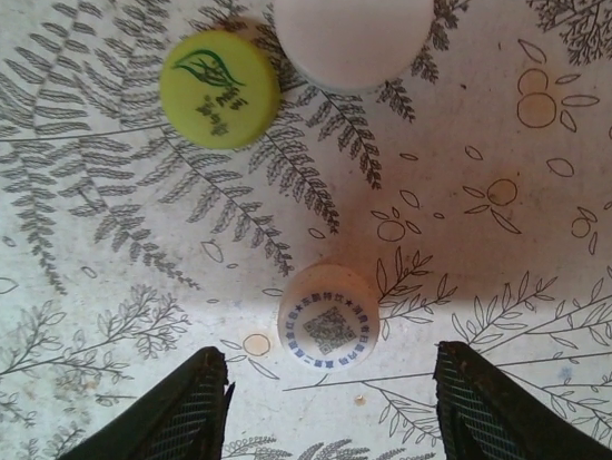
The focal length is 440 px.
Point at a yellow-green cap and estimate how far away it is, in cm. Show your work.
Pixel: (219, 91)
Endpoints: (160, 90), (279, 90)
Size in pixels = 279 - 160 = 119 px
True size ≈ 3.0 cm
Distance = focal length * true size / size in pixels = 440 * 3.0 / 119 = 11.1 cm
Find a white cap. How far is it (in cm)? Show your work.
Pixel: (353, 10)
Endpoints: (275, 21), (431, 21)
Size in pixels = 431 - 275 = 156 px
True size ≈ 3.8 cm
Distance = focal length * true size / size in pixels = 440 * 3.8 / 156 = 10.7 cm
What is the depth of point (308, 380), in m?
0.141
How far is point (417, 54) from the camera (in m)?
0.108
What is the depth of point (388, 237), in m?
0.129
